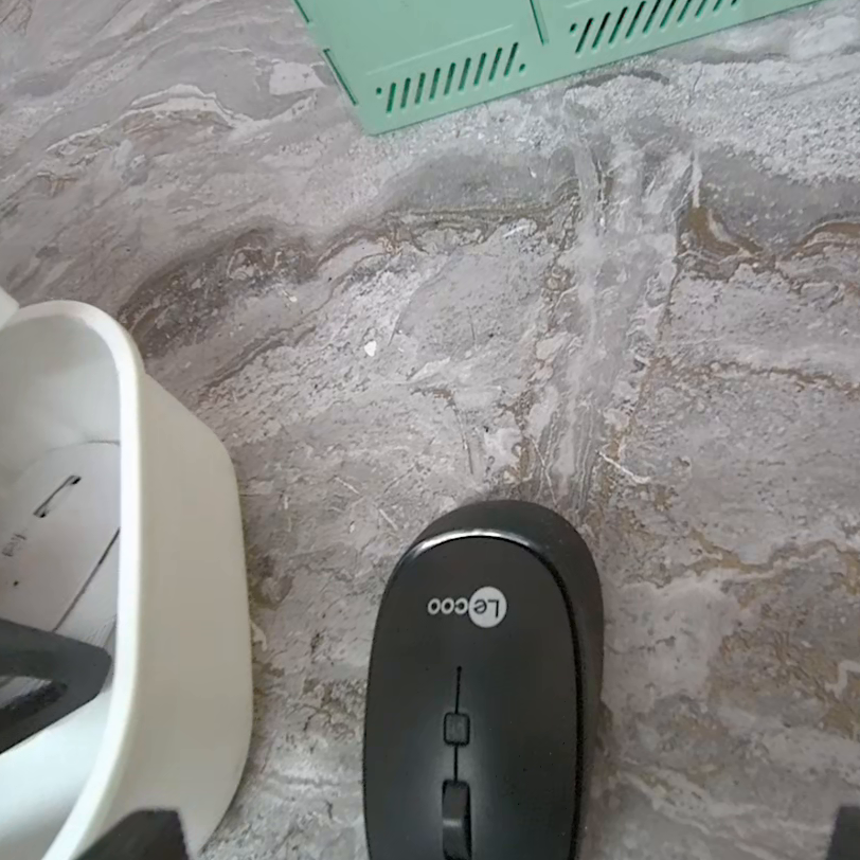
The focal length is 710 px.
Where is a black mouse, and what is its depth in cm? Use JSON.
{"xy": [482, 716], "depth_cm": 16.9}
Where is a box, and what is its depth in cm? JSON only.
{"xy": [185, 586], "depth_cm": 18.7}
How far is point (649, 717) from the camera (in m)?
0.185
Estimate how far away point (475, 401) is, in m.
0.238
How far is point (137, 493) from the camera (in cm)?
17.5
